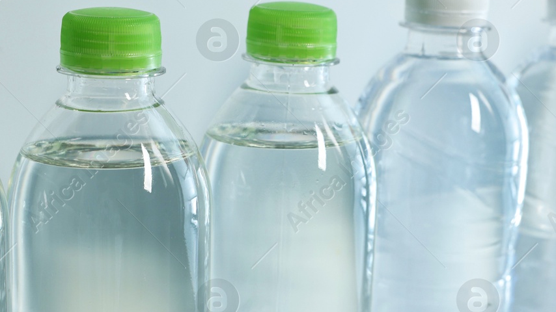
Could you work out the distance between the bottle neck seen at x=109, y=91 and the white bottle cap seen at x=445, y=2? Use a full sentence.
Measured in 3D, the distance from the bottle neck seen at x=109, y=91 to the white bottle cap seen at x=445, y=2 is 12.5 cm.
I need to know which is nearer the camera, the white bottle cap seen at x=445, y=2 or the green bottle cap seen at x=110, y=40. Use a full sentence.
Measured from the camera, the closer of the white bottle cap seen at x=445, y=2 and the green bottle cap seen at x=110, y=40 is the green bottle cap.
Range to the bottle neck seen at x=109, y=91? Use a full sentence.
From the lens, the bottle neck seen at x=109, y=91 is about 43.4 cm away.
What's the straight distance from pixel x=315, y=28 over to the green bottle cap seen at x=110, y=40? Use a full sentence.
Pixel x=315, y=28 and the green bottle cap seen at x=110, y=40 are 6.9 cm apart.
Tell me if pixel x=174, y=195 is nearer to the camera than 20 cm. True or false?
False
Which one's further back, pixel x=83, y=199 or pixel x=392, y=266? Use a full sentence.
Looking at pixel x=83, y=199 and pixel x=392, y=266, the one further back is pixel x=392, y=266.
